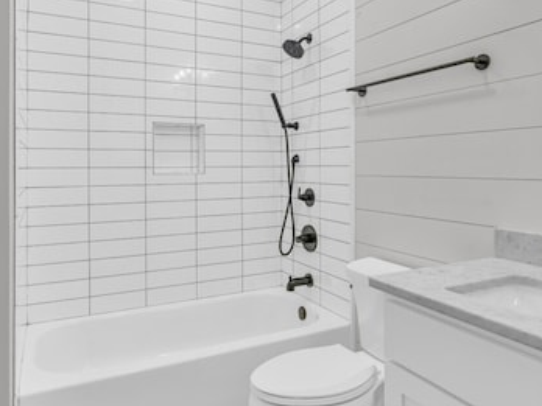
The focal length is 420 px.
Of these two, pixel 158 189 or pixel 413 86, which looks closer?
pixel 413 86

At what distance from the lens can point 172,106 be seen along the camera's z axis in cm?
241

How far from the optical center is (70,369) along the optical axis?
7.04ft

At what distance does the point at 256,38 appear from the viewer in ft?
8.57

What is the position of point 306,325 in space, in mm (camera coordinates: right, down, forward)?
(184, 659, 2362)

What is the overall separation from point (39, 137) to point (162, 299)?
1.12m

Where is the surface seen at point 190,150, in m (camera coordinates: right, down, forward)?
(-0.50, -0.33, 2.53)

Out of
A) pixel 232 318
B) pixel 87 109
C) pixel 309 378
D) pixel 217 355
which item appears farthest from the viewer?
pixel 232 318

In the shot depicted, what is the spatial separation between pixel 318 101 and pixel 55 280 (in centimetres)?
171

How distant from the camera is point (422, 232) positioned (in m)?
1.72

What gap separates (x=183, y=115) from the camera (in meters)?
2.44

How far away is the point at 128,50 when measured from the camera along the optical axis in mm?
2260

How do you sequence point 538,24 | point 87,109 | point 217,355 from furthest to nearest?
1. point 87,109
2. point 217,355
3. point 538,24

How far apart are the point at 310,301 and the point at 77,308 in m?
1.29

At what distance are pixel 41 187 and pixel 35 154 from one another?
0.17 m

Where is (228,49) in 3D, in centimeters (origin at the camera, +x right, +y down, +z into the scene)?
(-27, -97, 253)

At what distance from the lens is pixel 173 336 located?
2458 mm

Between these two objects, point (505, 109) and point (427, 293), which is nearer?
point (427, 293)

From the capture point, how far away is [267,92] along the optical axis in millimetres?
2673

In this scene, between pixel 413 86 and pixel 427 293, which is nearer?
pixel 427 293

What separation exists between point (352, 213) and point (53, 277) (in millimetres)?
1580

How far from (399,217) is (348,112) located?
0.61m

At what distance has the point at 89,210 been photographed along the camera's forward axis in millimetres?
2253
